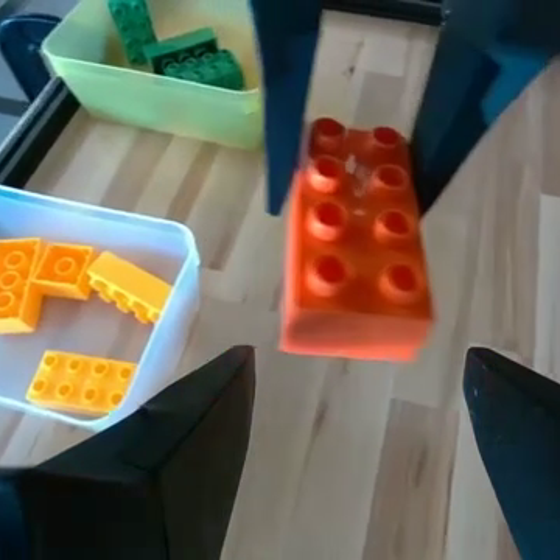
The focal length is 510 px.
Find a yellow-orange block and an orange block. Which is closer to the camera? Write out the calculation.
Yellow-orange block: pixel (125, 285), depth ≈ 32.3 cm
Orange block: pixel (357, 297), depth ≈ 10.8 cm
Depths: 10.8 < 32.3
Closer to the camera: orange block
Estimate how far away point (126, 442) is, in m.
0.064
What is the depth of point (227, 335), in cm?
34.0
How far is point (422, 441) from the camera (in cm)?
30.5
